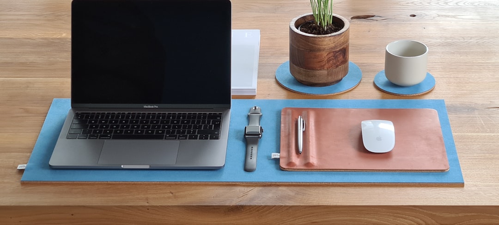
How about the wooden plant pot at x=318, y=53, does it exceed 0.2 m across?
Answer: no
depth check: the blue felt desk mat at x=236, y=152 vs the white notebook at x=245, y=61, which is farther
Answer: white notebook
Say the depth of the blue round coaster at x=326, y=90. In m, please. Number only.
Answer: 1.49
